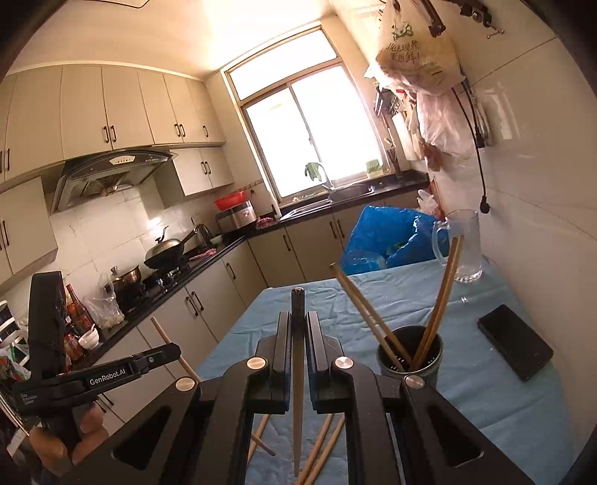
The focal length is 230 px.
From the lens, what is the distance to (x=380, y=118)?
5.110 ft

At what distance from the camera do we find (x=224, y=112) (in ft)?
6.426

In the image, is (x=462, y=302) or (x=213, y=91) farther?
(x=213, y=91)

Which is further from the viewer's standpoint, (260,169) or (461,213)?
(260,169)

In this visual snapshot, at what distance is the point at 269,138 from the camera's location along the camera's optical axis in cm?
207.6

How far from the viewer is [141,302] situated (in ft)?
3.342

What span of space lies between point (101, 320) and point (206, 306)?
2.135ft

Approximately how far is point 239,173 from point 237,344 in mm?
2033

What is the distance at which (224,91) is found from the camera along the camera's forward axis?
186.9 cm

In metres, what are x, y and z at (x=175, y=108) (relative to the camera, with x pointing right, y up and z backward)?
(-1.022, 1.297, -1.469)

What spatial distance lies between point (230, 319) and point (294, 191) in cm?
139.7

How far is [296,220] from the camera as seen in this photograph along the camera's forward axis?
1.640 metres

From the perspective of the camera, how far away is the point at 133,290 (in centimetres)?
105.7

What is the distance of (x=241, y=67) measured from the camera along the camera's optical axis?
1787 mm

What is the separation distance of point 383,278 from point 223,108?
2337 millimetres

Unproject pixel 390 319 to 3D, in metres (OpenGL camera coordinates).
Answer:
(0.196, -0.124, -0.427)

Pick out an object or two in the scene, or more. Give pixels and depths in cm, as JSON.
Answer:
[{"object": "dark cup", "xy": [410, 357], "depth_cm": 24.9}]

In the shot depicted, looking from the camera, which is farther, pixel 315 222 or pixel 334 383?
pixel 315 222
